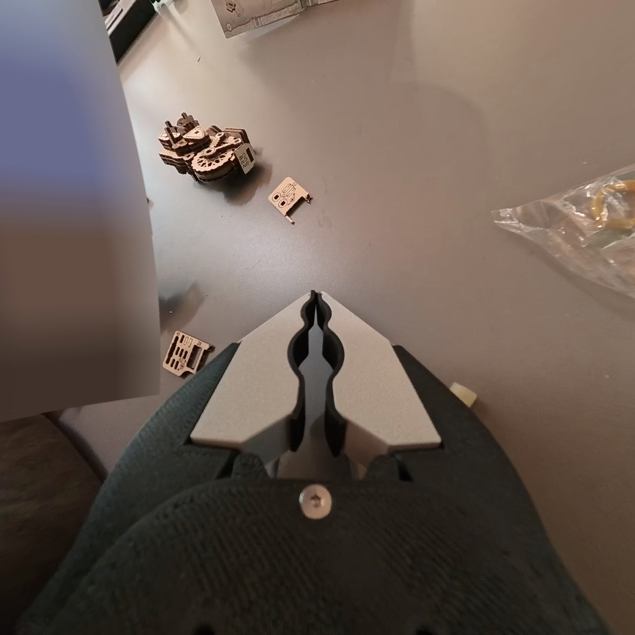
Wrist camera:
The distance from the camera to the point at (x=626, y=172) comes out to 11.2 centimeters.
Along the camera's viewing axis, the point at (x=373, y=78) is 18.3 centimeters out.
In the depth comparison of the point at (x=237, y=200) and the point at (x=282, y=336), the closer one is the point at (x=282, y=336).
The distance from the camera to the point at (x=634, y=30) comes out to 12.4 centimeters.
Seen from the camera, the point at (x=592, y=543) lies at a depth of 9.1 centimeters.
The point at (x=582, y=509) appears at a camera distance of 9.4 centimeters.
